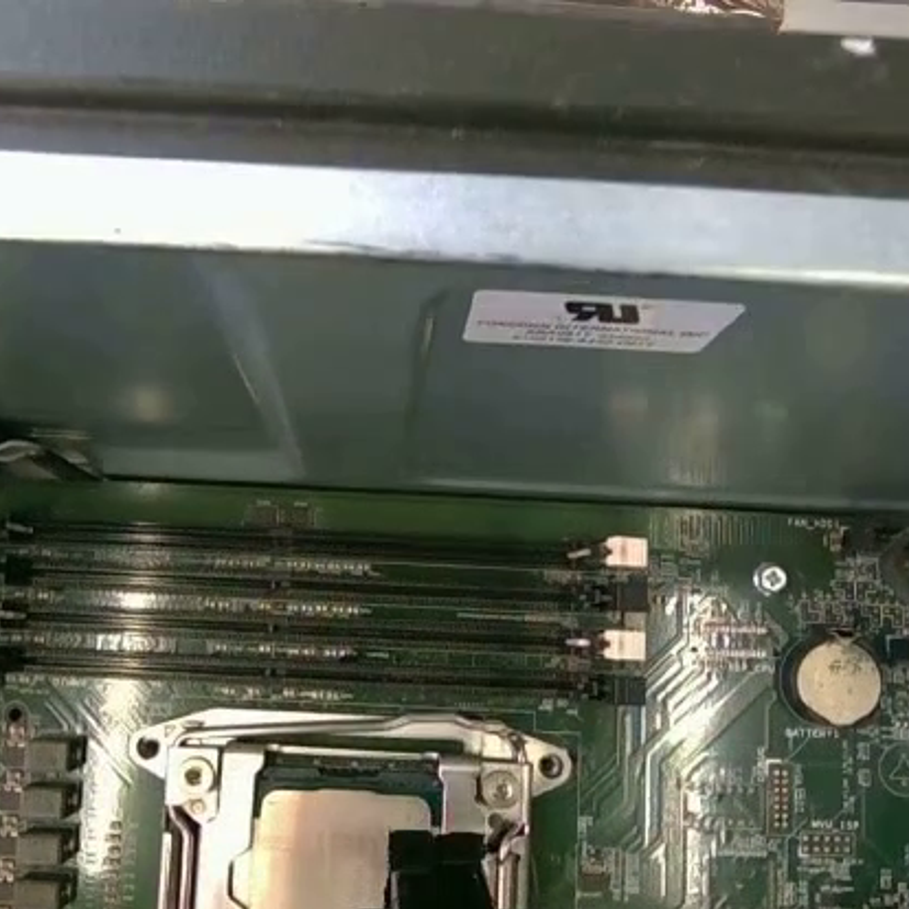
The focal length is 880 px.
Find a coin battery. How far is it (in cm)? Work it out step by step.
Position in the image: (831, 675)
Opposite edges: (779, 670), (880, 690)
Size in the image = sqrt((880 - 779)^2 + (690 - 670)^2) = 103 px
Actual size: about 2.3 cm
Depth = focal length * actual size / size in the image = 880 * 2.3 / 103 = 19.7 cm
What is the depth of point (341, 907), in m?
0.193
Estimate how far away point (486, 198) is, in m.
0.062
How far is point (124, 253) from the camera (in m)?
0.064
